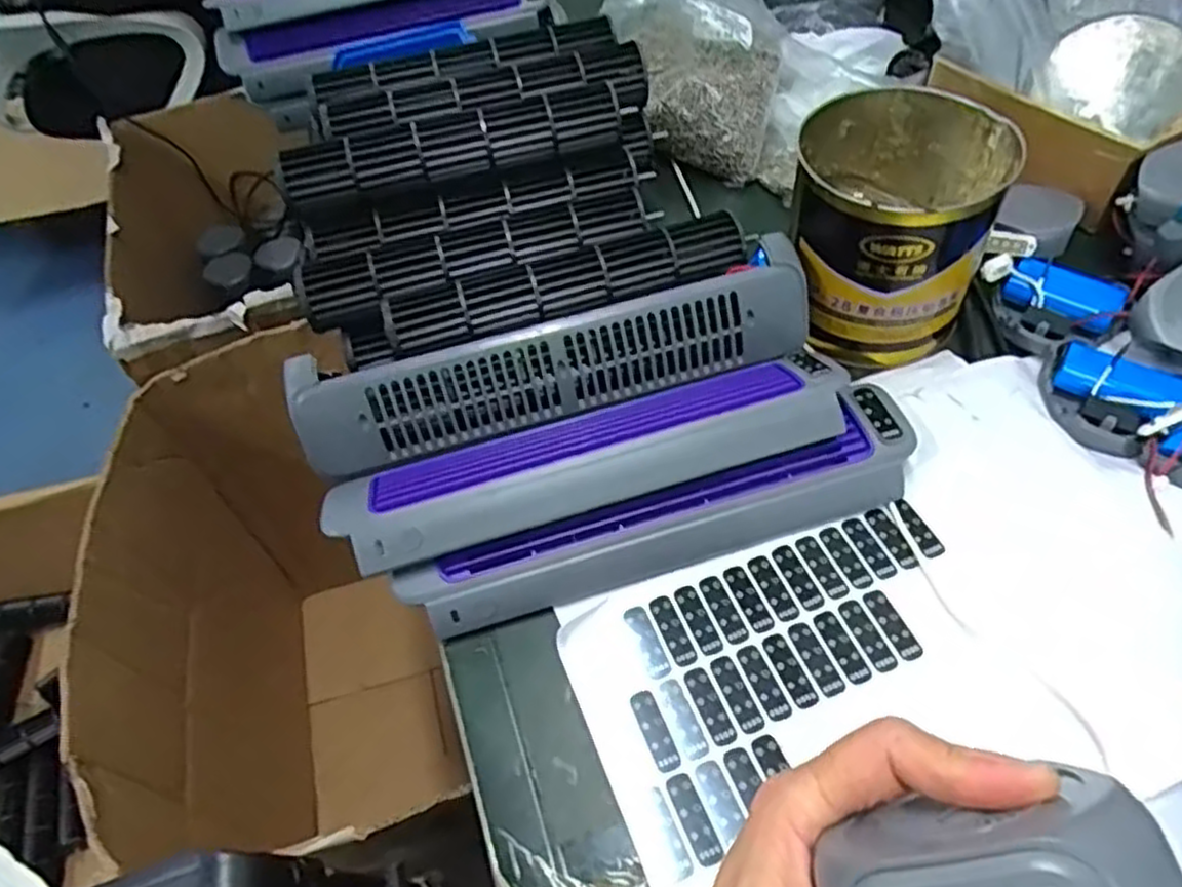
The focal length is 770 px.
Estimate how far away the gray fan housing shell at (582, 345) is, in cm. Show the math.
Edge pixels: (295, 426), (805, 291)
Actual size: about 30.9 cm
Size in the image = sqrt((805 - 295)^2 + (426 - 291)^2) = 528 px
Distance from the camera = focal length * actual size / size in the image = 770 * 30.9 / 528 = 45.1 cm
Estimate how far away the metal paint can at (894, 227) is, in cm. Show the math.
Edge pixels: (903, 86), (903, 365)
Actual size: about 17.3 cm
Size in the image = 365 - 86 = 279 px
Distance from the camera = focal length * actual size / size in the image = 770 * 17.3 / 279 = 47.7 cm
